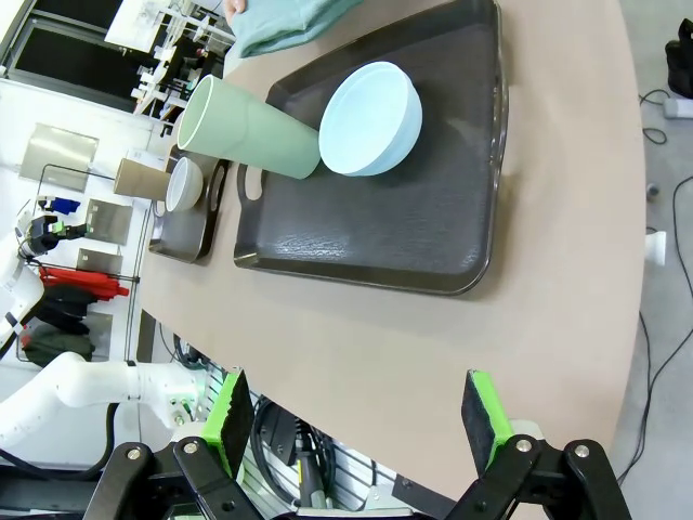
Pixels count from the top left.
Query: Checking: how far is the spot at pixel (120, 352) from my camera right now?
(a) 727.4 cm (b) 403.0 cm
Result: (b) 403.0 cm
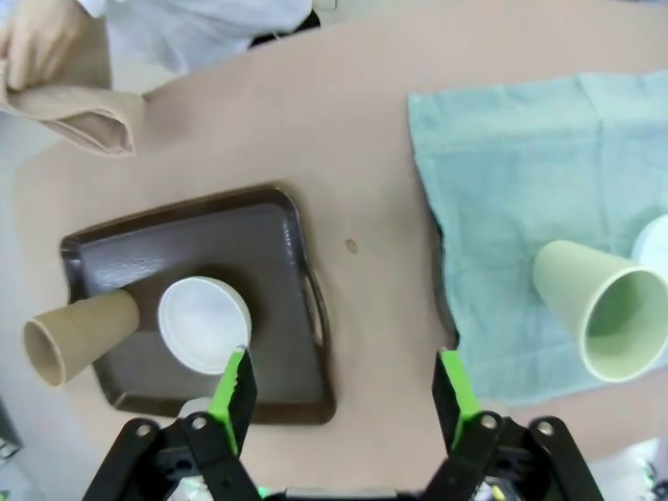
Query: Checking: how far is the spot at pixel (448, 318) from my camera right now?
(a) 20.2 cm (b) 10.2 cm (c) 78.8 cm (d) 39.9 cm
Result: (d) 39.9 cm
